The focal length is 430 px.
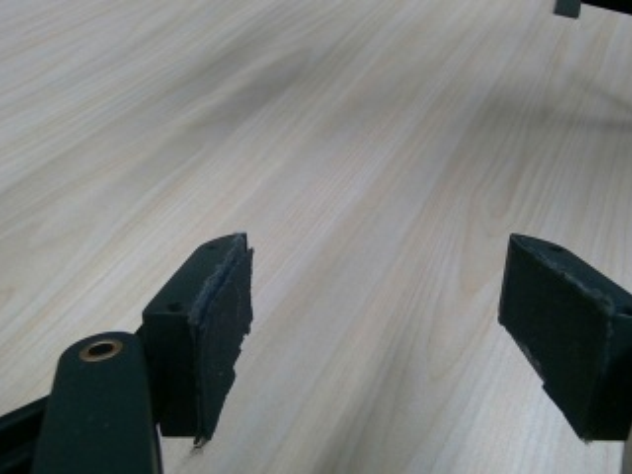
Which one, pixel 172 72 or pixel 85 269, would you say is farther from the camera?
pixel 172 72

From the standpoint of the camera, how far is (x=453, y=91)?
0.281 metres

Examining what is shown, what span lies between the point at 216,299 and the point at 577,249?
18.8 centimetres

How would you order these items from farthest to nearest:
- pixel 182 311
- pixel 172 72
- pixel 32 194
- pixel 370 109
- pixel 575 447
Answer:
pixel 172 72 > pixel 370 109 > pixel 32 194 > pixel 575 447 > pixel 182 311

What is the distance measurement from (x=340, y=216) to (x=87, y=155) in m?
0.144

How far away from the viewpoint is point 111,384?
61 millimetres

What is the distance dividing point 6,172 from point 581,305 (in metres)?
0.265

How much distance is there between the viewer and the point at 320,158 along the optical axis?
23.9 cm

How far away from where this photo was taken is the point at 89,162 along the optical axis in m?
0.236

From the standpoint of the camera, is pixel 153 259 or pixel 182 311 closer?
pixel 182 311

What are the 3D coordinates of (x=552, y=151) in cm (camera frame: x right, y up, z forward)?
(13.9, 5.1, 24.4)

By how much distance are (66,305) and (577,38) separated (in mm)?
395

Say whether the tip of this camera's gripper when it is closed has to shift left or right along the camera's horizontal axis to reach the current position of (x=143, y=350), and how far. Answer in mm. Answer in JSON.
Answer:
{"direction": "left", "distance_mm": 43}

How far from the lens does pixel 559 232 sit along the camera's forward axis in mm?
206

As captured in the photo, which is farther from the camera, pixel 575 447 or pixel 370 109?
pixel 370 109

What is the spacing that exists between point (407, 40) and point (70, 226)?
0.263 m

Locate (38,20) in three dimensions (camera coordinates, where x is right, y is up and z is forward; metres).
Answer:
(-0.210, 0.164, 0.336)

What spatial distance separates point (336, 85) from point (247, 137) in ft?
0.248

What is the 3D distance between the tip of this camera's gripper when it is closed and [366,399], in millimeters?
68

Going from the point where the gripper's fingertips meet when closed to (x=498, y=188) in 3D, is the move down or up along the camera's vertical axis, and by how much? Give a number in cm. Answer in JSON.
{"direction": "up", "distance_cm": 3.3}

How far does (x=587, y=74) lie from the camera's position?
0.977ft

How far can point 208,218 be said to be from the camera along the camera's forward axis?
212mm

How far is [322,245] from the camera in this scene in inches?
7.91

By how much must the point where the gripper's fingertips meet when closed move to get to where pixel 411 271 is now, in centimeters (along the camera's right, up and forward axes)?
(2.7, -0.8, 7.9)

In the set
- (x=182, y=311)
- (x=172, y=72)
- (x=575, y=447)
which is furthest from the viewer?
(x=172, y=72)

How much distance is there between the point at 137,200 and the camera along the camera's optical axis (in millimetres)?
219

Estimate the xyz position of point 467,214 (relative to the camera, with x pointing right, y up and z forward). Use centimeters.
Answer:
(7.7, 1.1, 21.3)
